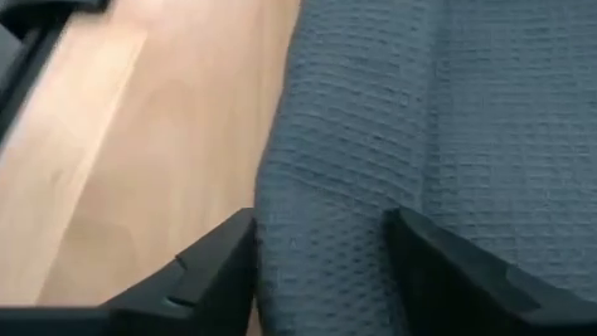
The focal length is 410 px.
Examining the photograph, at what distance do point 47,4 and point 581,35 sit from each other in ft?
0.715

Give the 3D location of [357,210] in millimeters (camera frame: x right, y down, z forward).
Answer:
(16, 12, 114)

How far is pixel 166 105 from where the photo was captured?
14.9 centimetres

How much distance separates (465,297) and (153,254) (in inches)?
3.56

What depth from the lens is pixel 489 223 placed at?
113 mm

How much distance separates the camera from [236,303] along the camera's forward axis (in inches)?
3.15

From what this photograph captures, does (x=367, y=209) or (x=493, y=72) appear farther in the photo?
(x=493, y=72)

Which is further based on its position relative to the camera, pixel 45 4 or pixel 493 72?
pixel 45 4

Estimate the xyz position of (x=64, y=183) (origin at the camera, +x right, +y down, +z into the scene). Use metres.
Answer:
(-0.082, 0.005, 0.141)

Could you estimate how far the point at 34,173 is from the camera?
0.145 meters

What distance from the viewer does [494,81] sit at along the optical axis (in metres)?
0.138

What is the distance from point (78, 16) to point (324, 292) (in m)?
0.166

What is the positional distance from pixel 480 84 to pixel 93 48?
154 mm

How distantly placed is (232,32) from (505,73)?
0.102 meters

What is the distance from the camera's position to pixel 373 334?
10.0cm

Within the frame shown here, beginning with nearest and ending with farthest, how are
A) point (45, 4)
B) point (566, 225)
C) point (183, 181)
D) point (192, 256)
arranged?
point (192, 256) < point (566, 225) < point (183, 181) < point (45, 4)

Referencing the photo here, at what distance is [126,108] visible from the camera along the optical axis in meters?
0.152

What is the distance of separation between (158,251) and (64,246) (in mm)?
33

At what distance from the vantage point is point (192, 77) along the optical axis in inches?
6.04

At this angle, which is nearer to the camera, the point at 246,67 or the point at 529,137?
the point at 529,137

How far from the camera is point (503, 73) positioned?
13.8cm

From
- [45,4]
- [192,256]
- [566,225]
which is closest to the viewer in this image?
[192,256]

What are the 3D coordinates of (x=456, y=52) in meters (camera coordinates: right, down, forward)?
(0.056, -0.041, 0.145)
